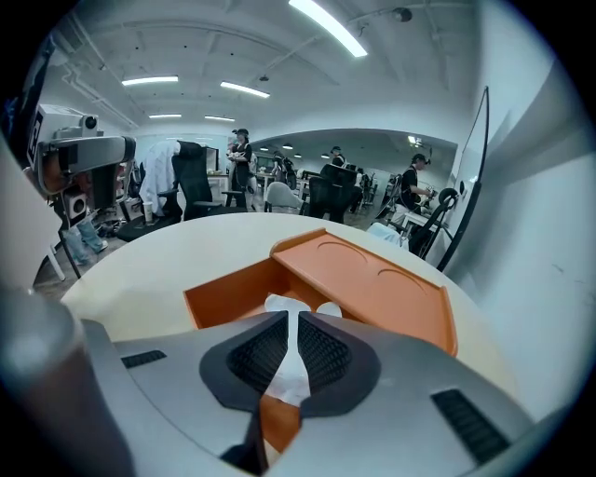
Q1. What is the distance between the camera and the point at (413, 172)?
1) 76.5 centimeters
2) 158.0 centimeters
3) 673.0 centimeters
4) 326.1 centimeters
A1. 2

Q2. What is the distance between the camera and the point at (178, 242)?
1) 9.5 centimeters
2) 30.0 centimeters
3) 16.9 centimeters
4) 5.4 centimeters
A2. 2

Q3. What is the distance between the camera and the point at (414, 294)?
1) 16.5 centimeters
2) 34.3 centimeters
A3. 1

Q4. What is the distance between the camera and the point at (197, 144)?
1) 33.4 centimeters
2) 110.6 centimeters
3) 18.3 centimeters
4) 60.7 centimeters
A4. 2

